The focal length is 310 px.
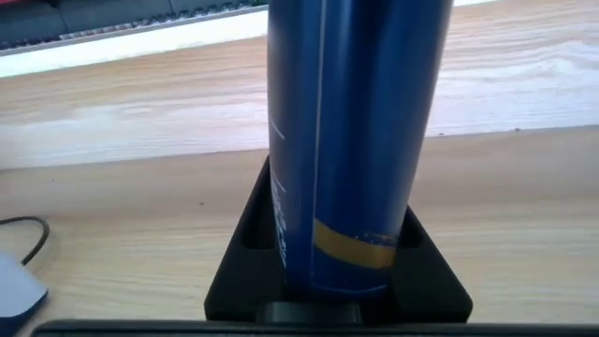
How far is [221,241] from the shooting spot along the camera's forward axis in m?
0.261

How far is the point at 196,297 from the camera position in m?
0.222
